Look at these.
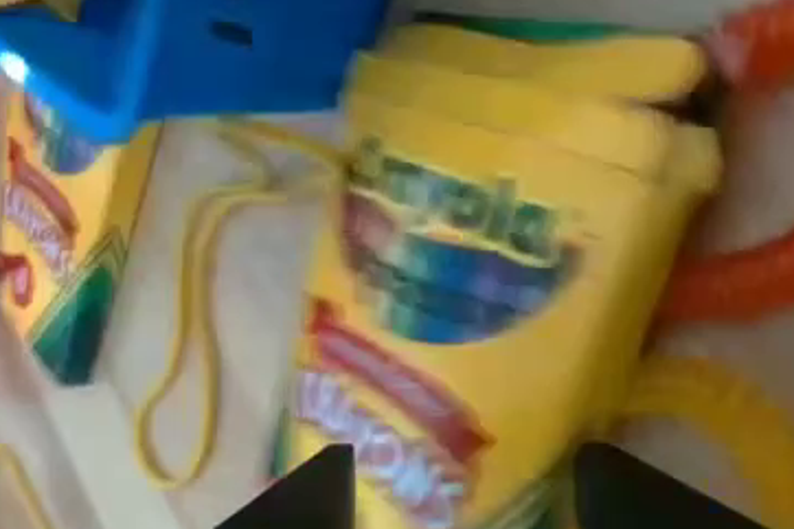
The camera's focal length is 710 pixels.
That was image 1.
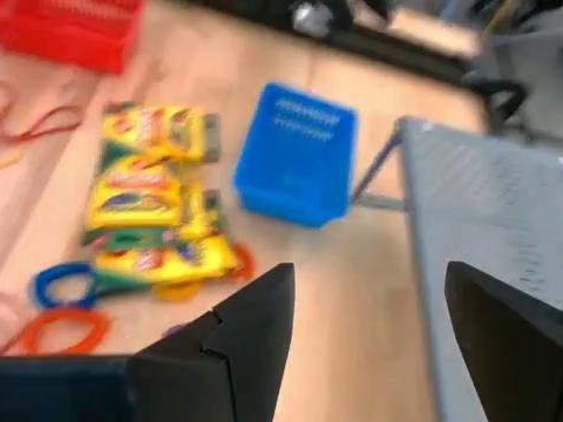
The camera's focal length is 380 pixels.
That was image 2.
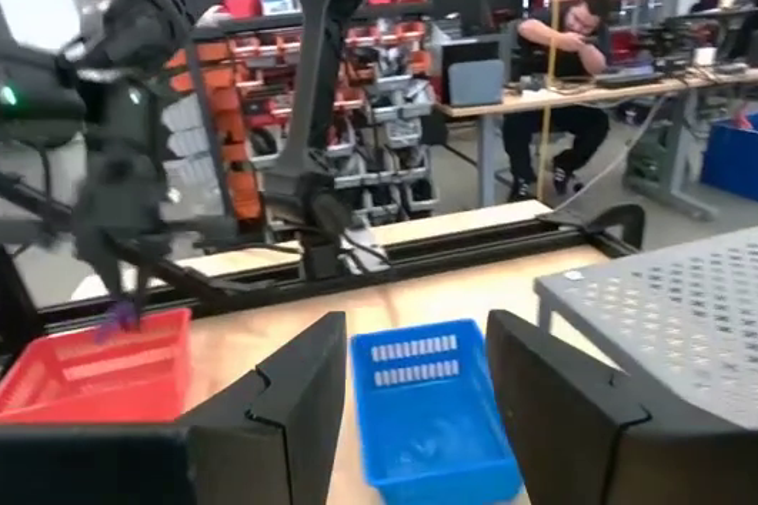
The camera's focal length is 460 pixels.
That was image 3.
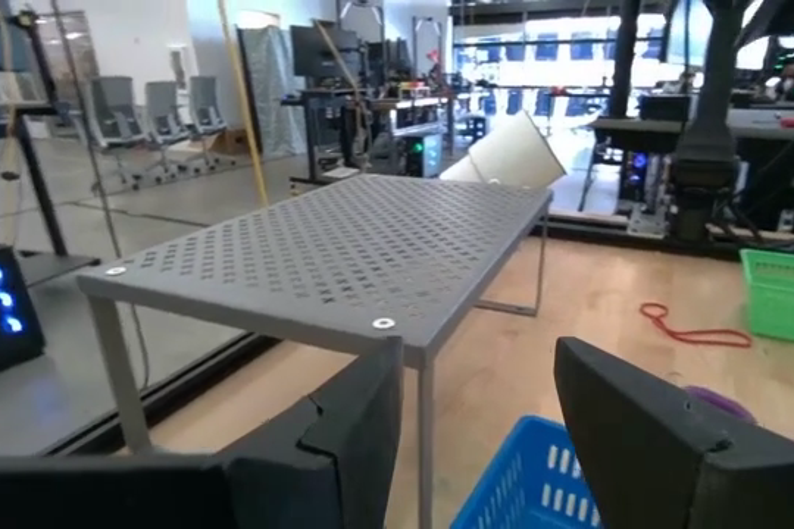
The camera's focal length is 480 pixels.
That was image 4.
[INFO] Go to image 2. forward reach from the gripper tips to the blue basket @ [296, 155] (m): 0.367
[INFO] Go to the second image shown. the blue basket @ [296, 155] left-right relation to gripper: left
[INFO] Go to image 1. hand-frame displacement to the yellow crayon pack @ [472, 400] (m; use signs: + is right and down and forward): +0.001, -0.009, +0.006
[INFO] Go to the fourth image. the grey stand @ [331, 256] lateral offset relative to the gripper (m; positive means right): -0.076
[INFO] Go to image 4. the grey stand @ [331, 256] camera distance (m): 0.292
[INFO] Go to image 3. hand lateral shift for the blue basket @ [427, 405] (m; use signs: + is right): +0.039
